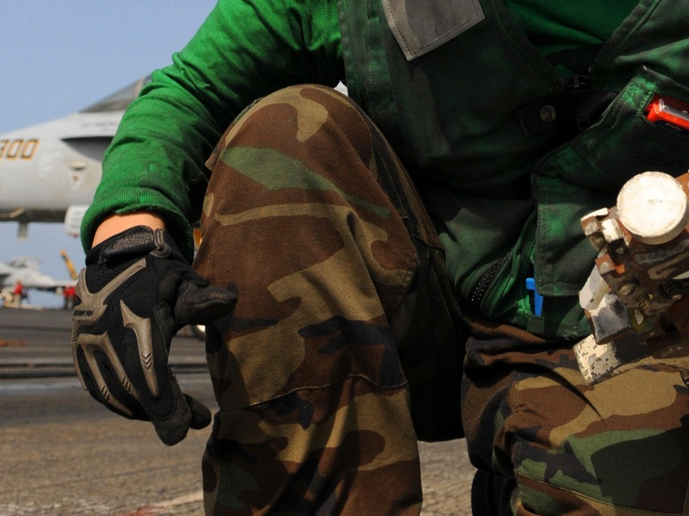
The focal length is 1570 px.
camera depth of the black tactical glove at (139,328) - 117cm.
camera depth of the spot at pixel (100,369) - 119cm.
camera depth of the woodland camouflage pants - 129cm.
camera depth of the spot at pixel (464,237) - 145cm.
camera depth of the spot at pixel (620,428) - 129cm.
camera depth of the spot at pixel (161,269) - 120cm.
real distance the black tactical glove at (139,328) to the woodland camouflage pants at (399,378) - 23cm.
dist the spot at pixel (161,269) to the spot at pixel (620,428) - 40cm.
